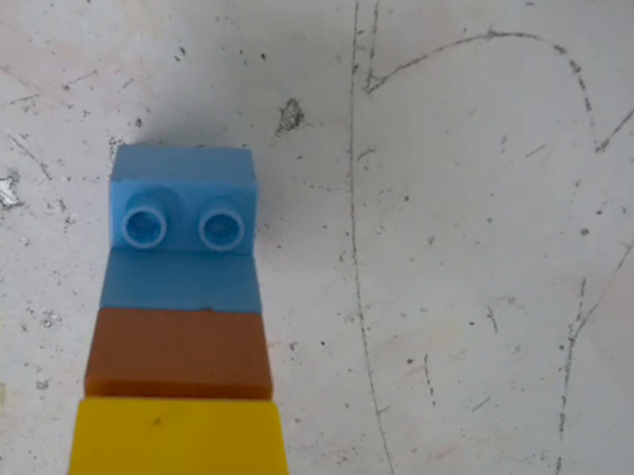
Looking at this photo, is the point at (399, 145) farther from the camera than the yellow brick at (180, 474)?
[A] Yes [B] No

A

Figure out whether the point at (568, 420) or the point at (75, 324) is nearer the camera.
[A] the point at (568, 420) [B] the point at (75, 324)

B

The point at (268, 401) or the point at (340, 244), farther from camera?
[A] the point at (268, 401) [B] the point at (340, 244)

B

Which is nearer to the camera, would you say: the point at (222, 413) or the point at (314, 147)?
[A] the point at (222, 413) [B] the point at (314, 147)

A

